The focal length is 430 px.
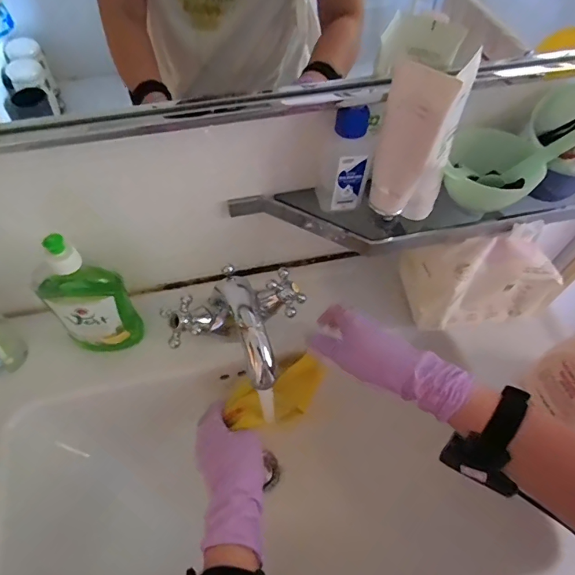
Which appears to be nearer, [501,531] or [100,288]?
[100,288]

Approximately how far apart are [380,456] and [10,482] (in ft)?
1.588

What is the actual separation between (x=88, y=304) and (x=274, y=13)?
1.953 feet

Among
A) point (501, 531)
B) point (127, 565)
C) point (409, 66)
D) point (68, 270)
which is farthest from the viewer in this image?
point (501, 531)

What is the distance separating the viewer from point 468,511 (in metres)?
0.587

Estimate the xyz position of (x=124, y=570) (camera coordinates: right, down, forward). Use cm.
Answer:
(-19.0, 33.1, 47.8)

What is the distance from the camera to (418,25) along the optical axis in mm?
426

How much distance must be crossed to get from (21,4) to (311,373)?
241.5 centimetres

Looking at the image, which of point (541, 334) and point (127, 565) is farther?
point (541, 334)

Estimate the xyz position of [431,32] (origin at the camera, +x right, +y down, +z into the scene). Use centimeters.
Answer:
(13.3, -23.8, 42.8)

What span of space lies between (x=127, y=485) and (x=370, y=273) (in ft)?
1.450

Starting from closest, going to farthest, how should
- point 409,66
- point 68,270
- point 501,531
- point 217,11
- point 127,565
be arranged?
point 409,66, point 68,270, point 127,565, point 501,531, point 217,11

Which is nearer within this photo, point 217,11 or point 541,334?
point 541,334

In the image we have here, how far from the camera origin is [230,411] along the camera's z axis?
0.483 meters

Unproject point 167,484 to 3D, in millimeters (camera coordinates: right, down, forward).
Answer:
(-164, 270, 569)

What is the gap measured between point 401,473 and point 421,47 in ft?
1.749

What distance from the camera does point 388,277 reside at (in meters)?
0.634

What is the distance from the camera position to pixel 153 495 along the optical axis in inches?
21.83

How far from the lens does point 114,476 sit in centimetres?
54.3

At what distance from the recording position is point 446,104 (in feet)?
1.239

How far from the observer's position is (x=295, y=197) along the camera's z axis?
1.709ft

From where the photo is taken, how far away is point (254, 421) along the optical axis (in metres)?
0.474

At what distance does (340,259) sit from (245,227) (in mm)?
144
